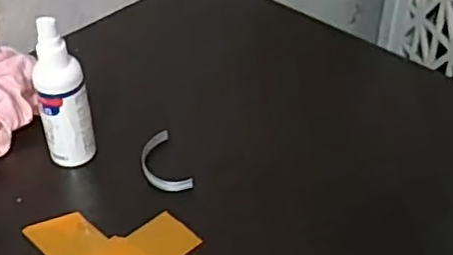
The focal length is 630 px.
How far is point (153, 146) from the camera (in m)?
0.52
